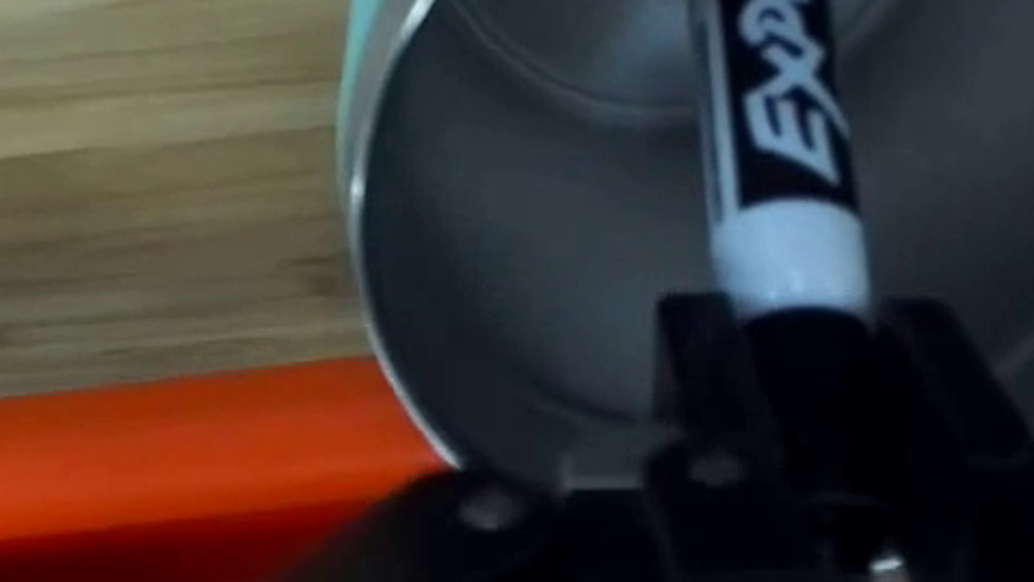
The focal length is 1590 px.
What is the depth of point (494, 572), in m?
0.113
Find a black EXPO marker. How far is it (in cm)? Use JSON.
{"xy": [786, 230], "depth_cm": 16.5}
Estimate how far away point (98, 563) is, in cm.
28.3
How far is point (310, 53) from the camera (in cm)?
26.1
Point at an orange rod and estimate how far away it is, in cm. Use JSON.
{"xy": [180, 457], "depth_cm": 21.2}
